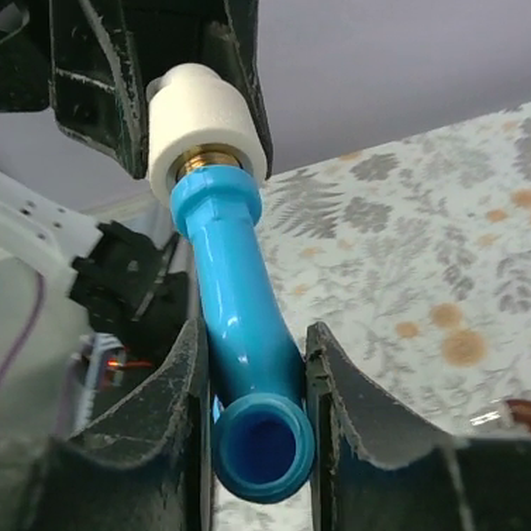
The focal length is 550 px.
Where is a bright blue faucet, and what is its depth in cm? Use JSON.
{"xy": [262, 442], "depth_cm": 11.1}
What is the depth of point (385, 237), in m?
0.621
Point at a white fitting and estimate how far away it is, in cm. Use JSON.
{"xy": [196, 109], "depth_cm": 16.9}
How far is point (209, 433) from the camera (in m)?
0.105
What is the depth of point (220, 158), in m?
0.165
